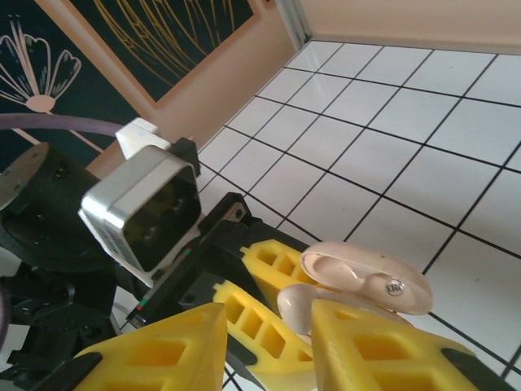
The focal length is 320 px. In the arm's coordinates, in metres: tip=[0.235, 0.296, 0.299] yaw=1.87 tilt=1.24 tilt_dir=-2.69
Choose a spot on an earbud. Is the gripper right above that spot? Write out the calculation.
Earbud: pixel (297, 305)
Going straight down, the gripper lands: below the image
Error right in the image ≈ -0.001 m
Error up in the image ≈ 0.015 m
Image right, in the arm's axes = (cos(yaw), sin(yaw)) = (cos(1.87), sin(1.87)) = (-0.295, 0.956)
Image up, in the arm's axes = (-sin(yaw), cos(yaw)) = (-0.956, -0.295)
Move = error right × image right + error up × image up = -0.001 × (-0.295, 0.956) + 0.015 × (-0.956, -0.295) = (-0.014, -0.005) m
New position = tip + move = (0.235, 0.296) + (-0.014, -0.005) = (0.221, 0.291) m
Length of the move = √((-0.014)² + (-0.005)²) = 0.015 m
Lined up (within 0.02 m)? 0.015 < 0.02, so yes
